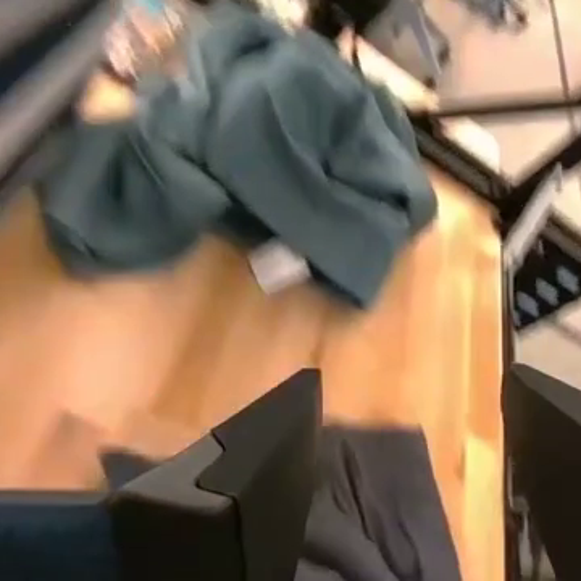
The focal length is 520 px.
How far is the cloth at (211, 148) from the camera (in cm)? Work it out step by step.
Physical size: about 31.7 cm
Edge pixels: (76, 133), (424, 173)
Size in the image = sqrt((424 - 76)^2 + (173 - 133)^2) = 350 px
Distance = focal length * physical size / size in the image = 520 * 31.7 / 350 = 47.1 cm
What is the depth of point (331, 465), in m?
0.371
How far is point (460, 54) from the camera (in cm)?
274.0
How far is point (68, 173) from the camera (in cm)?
38.5
